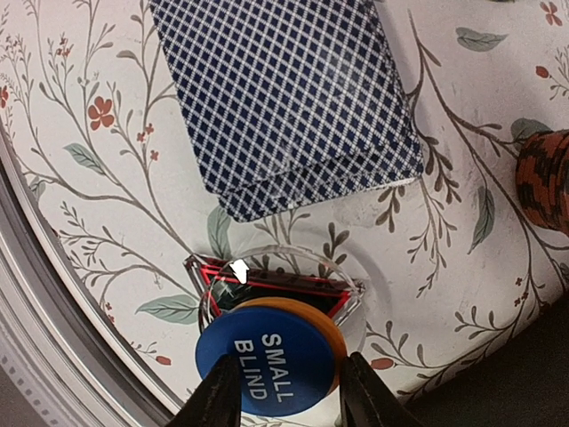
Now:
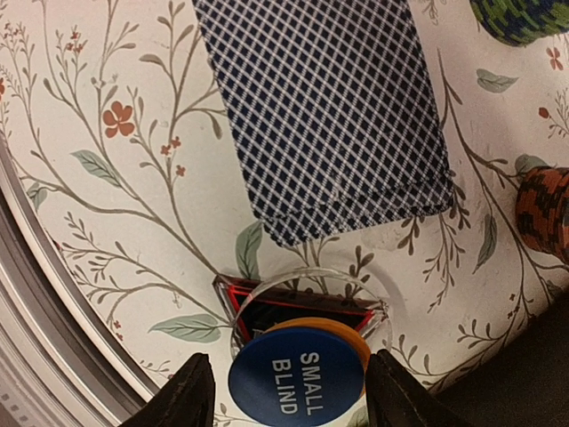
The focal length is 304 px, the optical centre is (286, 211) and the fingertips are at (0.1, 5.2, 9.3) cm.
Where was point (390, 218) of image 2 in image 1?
[351, 188]
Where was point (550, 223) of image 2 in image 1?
[551, 192]
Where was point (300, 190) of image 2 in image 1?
[251, 163]
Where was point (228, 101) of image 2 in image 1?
[178, 82]
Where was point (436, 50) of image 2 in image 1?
[407, 11]
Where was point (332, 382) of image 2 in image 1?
[300, 368]
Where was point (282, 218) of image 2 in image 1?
[236, 192]
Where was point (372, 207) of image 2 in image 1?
[328, 176]
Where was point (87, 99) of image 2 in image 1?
[75, 97]
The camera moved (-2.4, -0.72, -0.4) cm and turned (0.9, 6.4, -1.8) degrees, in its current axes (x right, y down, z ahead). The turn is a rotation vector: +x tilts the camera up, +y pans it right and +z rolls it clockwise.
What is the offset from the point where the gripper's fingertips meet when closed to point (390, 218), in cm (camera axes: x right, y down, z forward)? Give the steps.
Same point in image 1: (351, 188)
Lens distortion: small
With the camera's turn undone = (351, 188) rotated by (-0.9, -6.4, 1.8) degrees = (317, 195)
Parallax in x = 317 - 390 = -73 px
Pixels from centre = 317 - 286 = 31 px
Depth = (focal length * move right - pixels from centre * move ahead) / parallax = (304 * (-2.4) - 31 * (-0.4)) / (-73) = (-729.6 - (-12.4)) / (-73) = -717.2 / (-73) = 9.8 cm
Right of the camera = (x - centre x) * depth / focal length = (390 - 286) * 9.8 / 304 = 3.4 cm
Down from the camera = (y - centre y) * depth / focal length = (218 - 211) * 9.8 / 304 = 0.2 cm
Offset = (right, down, depth) - fingertips = (3.4, 0.2, 9.8) - (0.1, 5.2, 9.3) = (3.3, -5.0, 0.5) cm
Between the fingers? no
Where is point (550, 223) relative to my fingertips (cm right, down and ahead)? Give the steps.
Same point in image 1: (551, 192)
Lens distortion: too large to triangulate
Depth: about 8.8 cm
Right of the camera: about 10.5 cm
Down from the camera: about 0.5 cm
Offset = (right, down, depth) - fingertips = (10.5, 0.5, 8.8) - (0.1, 5.2, 9.3) = (10.4, -4.7, -0.5) cm
Between the fingers? no
